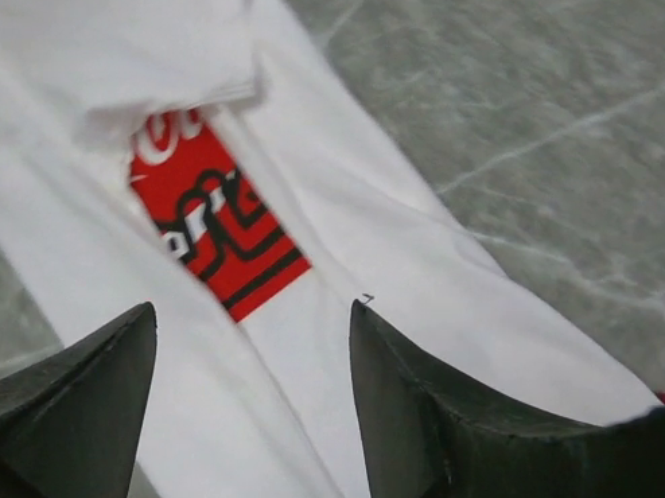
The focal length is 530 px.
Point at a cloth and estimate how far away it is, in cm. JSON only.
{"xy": [137, 113], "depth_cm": 35.2}
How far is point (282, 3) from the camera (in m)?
0.362
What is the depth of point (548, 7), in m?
0.345
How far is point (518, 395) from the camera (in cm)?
31.2
